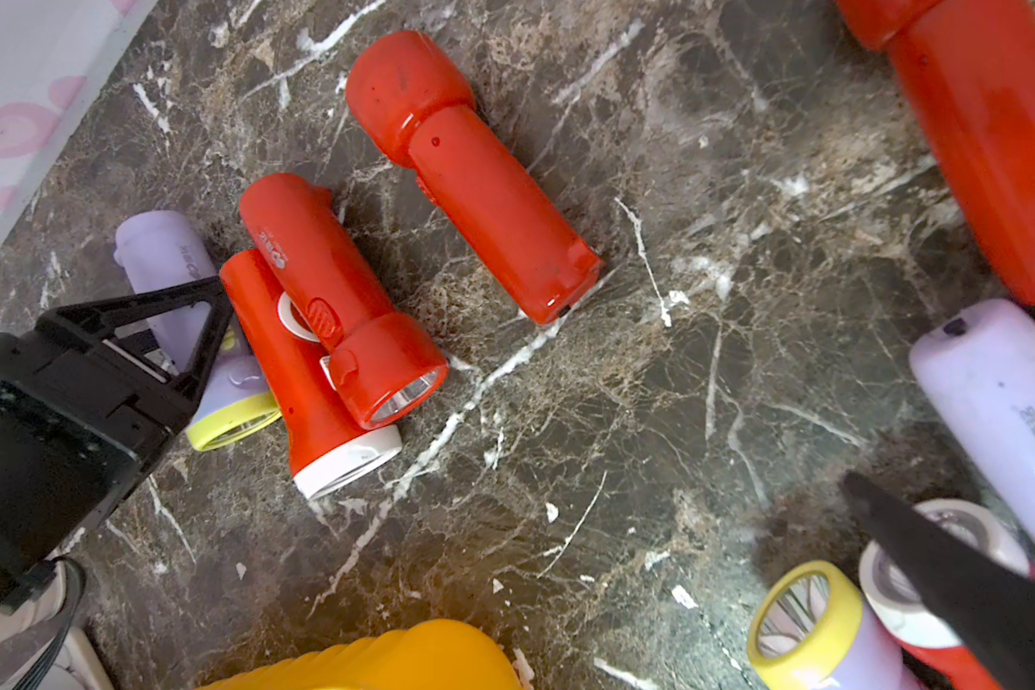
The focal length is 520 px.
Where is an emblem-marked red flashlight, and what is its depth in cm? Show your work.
Position in the image: (389, 367)
Endpoints: (256, 182), (413, 408)
Size in the image = √((413 − 256)² + (408 − 182)²) = 275 px
Physical size ≈ 12.6 cm
Depth = focal length × physical size / size in the image = 520 × 12.6 / 275 = 23.8 cm
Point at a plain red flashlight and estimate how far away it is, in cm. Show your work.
Position in the image: (410, 95)
Endpoints: (367, 50), (582, 295)
Size in the image = √((582 − 367)² + (295 − 50)²) = 326 px
Physical size ≈ 13.1 cm
Depth = focal length × physical size / size in the image = 520 × 13.1 / 326 = 20.9 cm
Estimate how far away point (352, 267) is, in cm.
24.1
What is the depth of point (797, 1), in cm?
20.5
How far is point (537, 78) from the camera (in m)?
0.23
